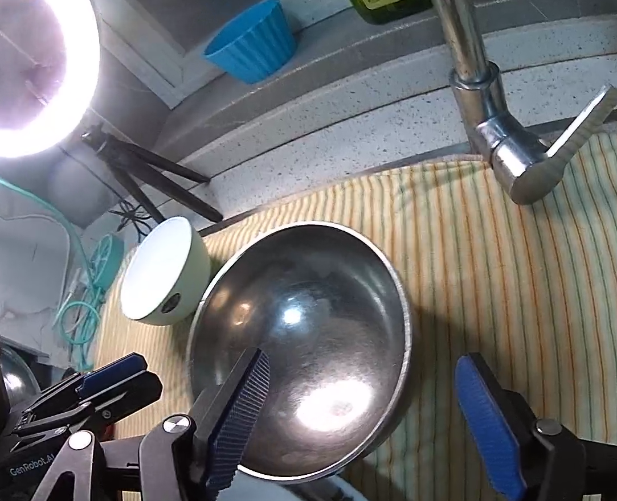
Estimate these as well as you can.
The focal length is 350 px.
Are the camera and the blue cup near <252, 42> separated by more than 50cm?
no
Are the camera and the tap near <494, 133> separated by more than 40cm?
no
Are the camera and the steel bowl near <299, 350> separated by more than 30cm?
no
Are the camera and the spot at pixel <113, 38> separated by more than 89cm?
no
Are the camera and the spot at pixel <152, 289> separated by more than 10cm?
yes
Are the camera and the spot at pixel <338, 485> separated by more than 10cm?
yes
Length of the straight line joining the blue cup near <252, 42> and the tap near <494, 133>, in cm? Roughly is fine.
28cm
